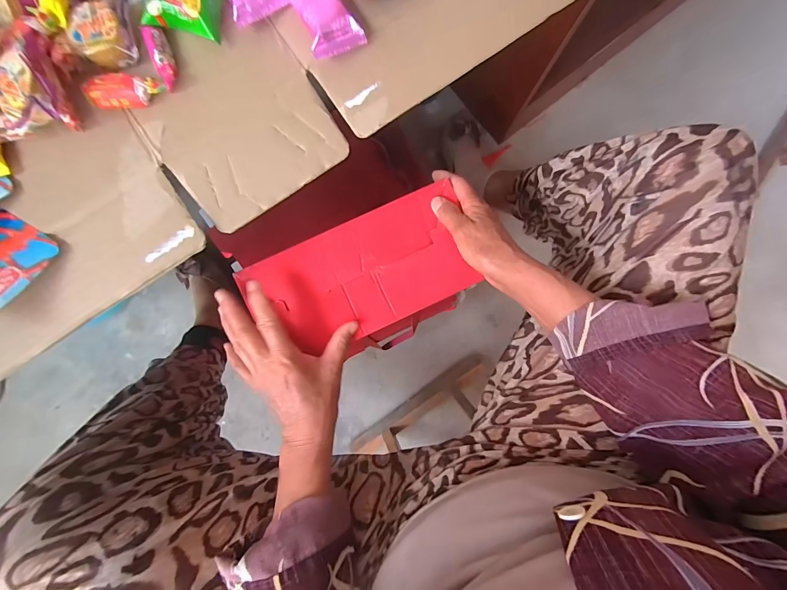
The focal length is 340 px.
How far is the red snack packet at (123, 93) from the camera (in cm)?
27.1
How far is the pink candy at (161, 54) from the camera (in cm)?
27.5
